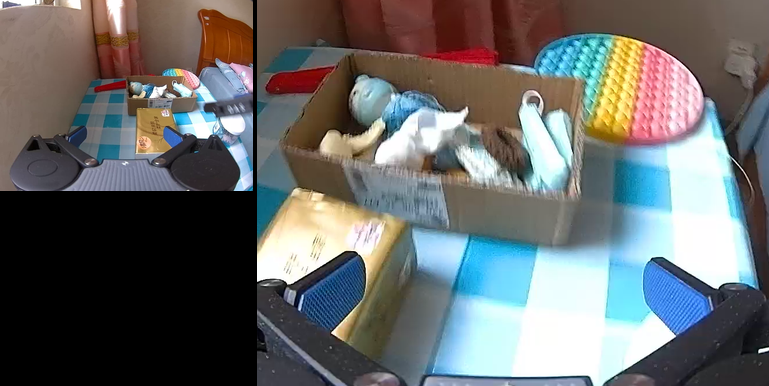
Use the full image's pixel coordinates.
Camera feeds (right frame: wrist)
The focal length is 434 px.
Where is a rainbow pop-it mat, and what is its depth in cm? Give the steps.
Position in the image: (631, 90)
Endpoints: (534, 68), (701, 111)
Size in the image = sqrt((701 - 534)^2 + (111 - 68)^2) = 172 px
Physical size ≈ 19.3 cm
Depth = focal length * physical size / size in the image = 434 * 19.3 / 172 = 48.7 cm
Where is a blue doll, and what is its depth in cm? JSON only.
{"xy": [376, 102], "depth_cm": 37.0}
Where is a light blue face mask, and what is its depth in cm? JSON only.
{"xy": [551, 137], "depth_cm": 32.2}
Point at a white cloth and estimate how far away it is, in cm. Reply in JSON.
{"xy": [422, 131], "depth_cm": 33.3}
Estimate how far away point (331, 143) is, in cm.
32.9
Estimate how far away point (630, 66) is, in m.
0.49
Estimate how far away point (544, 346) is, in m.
0.27
